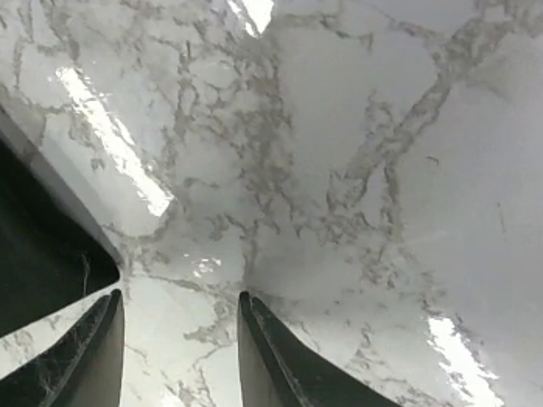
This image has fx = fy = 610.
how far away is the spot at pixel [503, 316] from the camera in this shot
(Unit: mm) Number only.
134
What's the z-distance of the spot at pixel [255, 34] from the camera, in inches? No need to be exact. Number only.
5
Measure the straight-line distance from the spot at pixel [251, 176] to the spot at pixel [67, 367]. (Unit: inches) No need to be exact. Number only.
2
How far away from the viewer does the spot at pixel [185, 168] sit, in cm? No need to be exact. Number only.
14
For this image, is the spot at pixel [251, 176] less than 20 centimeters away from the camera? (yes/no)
yes
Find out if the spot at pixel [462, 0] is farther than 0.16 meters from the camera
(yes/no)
no
